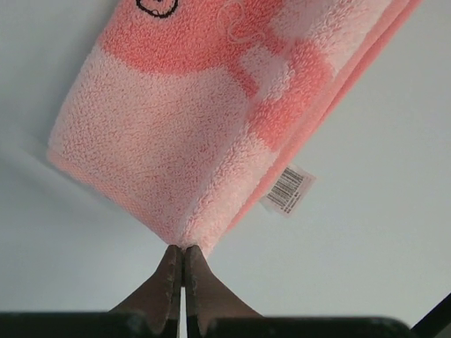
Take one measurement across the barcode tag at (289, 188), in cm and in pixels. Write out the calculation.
True size ~ 3.1 cm
Edge pixels: (272, 210), (304, 170)
Size in the image = sqrt((304 - 272)**2 + (210 - 170)**2) = 51 px
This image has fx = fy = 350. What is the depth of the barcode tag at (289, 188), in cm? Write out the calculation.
Depth = focal length * true size / size in the image = 350 * 3.1 / 51 = 21.3 cm
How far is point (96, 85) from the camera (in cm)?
17.0
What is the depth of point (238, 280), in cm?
23.4
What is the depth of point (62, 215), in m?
0.195
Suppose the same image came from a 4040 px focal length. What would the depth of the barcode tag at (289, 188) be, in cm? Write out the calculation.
Depth = focal length * true size / size in the image = 4040 * 3.1 / 51 = 245.6 cm
